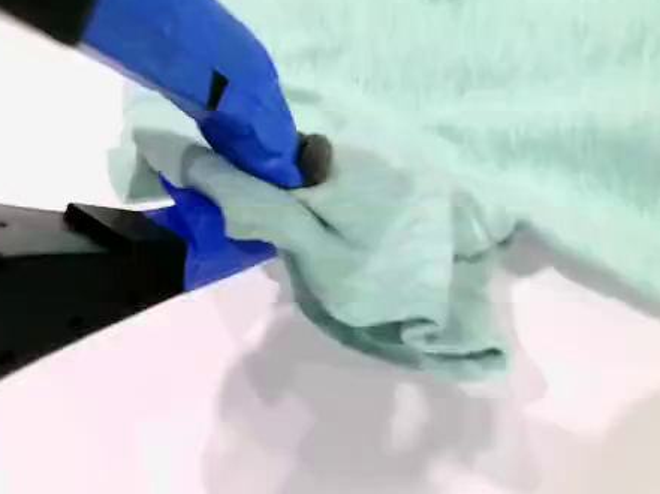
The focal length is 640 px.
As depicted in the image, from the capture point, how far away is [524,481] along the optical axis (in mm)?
125

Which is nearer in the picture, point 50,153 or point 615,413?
point 615,413

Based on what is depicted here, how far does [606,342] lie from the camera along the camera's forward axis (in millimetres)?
115

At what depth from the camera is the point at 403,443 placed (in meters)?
0.143

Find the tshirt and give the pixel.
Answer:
(614, 92)

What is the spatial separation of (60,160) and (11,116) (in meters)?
0.040

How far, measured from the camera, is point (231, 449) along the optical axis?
0.178m

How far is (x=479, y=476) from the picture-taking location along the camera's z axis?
0.430ft

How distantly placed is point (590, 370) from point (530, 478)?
27 mm

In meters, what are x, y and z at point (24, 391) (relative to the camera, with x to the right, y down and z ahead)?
(-0.111, 0.058, 0.242)

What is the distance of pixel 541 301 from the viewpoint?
12.0 cm

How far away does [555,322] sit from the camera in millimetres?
121

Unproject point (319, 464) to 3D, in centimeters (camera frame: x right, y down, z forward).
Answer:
(-0.2, 5.8, 15.8)

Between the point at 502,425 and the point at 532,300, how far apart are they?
2.9 cm

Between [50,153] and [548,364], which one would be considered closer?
[548,364]

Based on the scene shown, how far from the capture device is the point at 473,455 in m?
0.132

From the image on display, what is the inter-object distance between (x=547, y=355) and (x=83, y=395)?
6.29 inches
